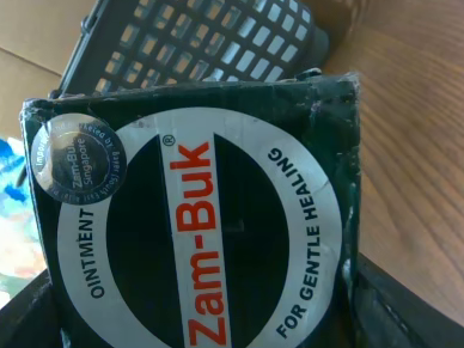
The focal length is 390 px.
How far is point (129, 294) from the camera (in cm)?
6.6
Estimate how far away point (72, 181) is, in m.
0.06
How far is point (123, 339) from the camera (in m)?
0.07
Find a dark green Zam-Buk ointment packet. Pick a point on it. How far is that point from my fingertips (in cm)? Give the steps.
Where the fingertips would meet: at (191, 282), depth ≈ 9.5 cm
Dark green Zam-Buk ointment packet: at (194, 177), depth ≈ 6.3 cm
Ahead = object depth − fingertip depth = 6.3 − 9.5 = -3.2 cm
Right of the fingertips ≈ 0.0 cm
Down from the fingertips ≈ -2.9 cm
Distance = √(ahead² + right² + down²) = √((-3.2)² + 0.0² + (-2.9)²) = 4.3 cm
